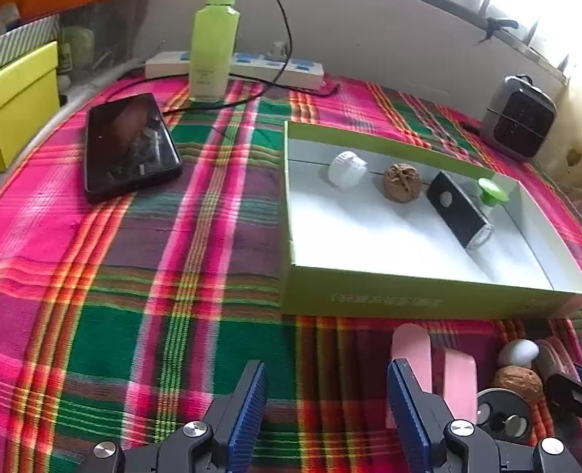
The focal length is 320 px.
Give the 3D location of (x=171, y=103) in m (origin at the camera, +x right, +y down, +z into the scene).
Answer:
(-0.135, -0.152, 0.316)

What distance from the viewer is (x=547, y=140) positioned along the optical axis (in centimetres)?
58.4

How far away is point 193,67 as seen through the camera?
0.299m

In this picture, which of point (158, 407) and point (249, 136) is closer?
point (158, 407)

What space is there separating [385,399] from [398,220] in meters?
0.133

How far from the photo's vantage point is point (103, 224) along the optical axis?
0.178 metres

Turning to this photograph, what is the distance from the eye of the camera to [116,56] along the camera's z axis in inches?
17.34

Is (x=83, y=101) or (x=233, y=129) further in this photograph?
(x=83, y=101)

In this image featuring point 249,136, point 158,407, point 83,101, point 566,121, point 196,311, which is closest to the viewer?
point 158,407

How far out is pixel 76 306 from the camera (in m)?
0.136

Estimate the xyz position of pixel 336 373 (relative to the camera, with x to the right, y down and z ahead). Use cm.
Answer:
(2.0, 6.2, 13.4)

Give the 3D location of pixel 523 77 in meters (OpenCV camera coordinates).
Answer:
(0.382, -0.299, 0.388)

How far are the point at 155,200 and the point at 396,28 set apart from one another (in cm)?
57.2

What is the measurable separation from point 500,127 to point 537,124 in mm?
71

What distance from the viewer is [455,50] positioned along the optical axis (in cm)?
51.5

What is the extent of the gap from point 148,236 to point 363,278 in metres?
0.126

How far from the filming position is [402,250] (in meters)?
0.199

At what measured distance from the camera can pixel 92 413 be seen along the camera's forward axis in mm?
101

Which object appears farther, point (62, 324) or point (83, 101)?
point (83, 101)

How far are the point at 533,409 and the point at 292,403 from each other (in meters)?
0.147

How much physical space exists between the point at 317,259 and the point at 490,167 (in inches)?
12.87

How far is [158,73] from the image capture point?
38.4cm

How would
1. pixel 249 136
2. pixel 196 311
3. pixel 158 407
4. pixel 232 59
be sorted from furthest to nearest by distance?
pixel 232 59 > pixel 249 136 > pixel 196 311 > pixel 158 407
